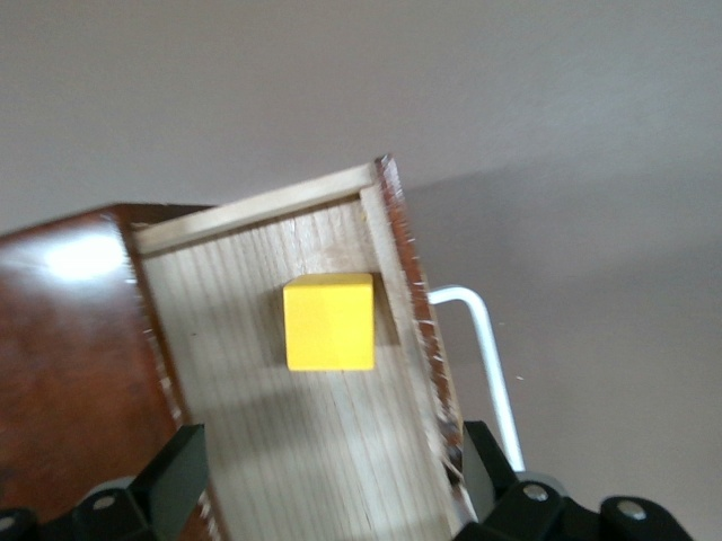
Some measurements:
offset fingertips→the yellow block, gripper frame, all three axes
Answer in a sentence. The displacement from the fingertips to the yellow block in the end-effector frame is 0.2 inches left, 1.5 inches up and 2.0 inches forward.
